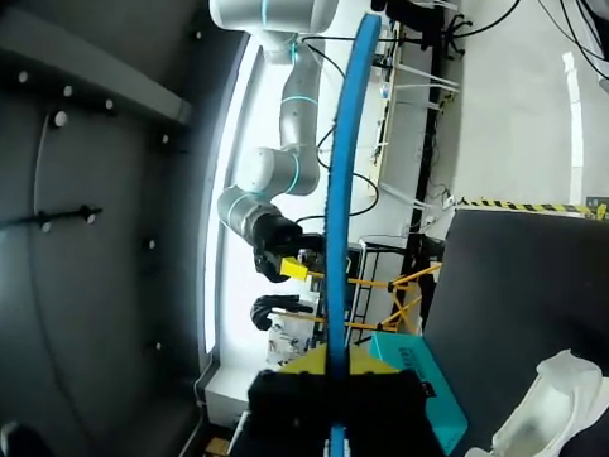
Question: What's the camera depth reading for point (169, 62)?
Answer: 2.449m

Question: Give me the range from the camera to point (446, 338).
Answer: 0.554m

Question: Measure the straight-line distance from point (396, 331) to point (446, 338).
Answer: 2.433m

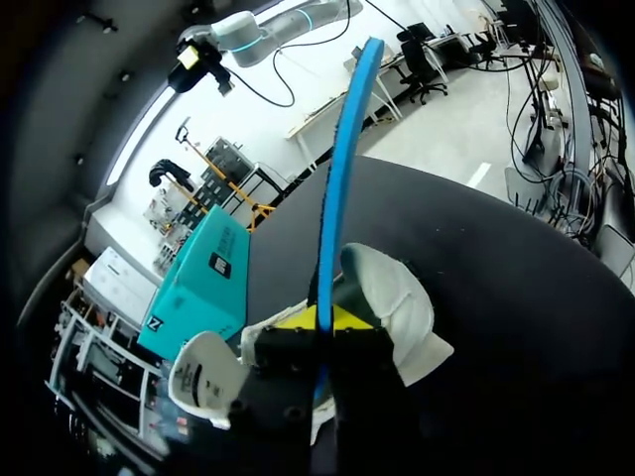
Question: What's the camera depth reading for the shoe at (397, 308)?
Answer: 0.098m

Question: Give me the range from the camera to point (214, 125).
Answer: 2.362m

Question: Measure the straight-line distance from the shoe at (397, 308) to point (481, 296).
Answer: 0.111m

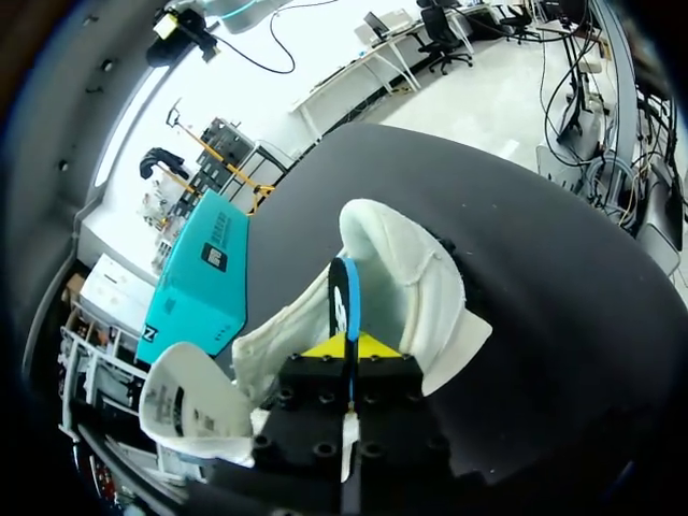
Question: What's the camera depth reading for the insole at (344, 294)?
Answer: 0.120m

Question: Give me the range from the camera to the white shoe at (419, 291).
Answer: 0.102m

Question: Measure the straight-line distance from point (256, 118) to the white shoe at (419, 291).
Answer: 3.024m

